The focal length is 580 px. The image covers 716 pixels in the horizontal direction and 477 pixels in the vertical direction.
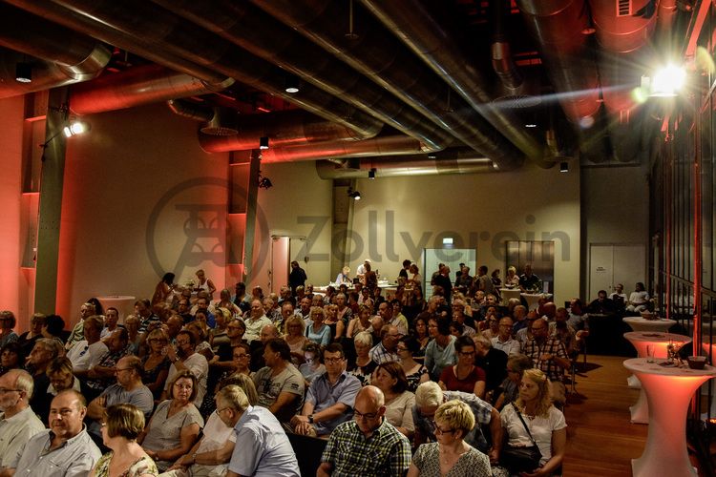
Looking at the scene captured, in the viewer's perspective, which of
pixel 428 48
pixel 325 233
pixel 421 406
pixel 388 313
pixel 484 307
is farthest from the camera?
pixel 325 233

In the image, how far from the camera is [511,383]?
443 cm

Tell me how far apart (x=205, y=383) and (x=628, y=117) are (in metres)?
7.57

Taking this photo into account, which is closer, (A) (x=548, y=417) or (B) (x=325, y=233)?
(A) (x=548, y=417)

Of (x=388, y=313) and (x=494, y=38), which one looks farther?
(x=388, y=313)

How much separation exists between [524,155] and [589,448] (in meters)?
10.4

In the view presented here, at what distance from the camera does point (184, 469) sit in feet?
11.8

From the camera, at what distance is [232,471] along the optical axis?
3.19m

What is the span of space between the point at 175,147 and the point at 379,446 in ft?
30.9

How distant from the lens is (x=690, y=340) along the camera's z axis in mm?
5160

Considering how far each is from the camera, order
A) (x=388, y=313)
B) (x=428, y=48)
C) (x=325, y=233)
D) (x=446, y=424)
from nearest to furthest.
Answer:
(x=446, y=424)
(x=428, y=48)
(x=388, y=313)
(x=325, y=233)

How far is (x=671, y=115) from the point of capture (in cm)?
766

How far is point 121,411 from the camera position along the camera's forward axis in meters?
2.97

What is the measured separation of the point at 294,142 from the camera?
35.4 ft

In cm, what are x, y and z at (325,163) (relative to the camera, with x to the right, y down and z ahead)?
(-91, -207, 1586)

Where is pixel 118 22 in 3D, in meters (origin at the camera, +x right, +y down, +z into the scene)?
(-1.95, -1.76, 4.68)

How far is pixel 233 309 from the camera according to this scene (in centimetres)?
845

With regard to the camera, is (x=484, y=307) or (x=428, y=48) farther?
(x=484, y=307)

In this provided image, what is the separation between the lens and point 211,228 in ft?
39.8

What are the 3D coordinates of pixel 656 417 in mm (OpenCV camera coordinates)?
(2242, 1345, 4324)

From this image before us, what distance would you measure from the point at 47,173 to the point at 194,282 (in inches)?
142

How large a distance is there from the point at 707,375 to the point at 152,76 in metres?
7.38

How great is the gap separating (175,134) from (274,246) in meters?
4.00
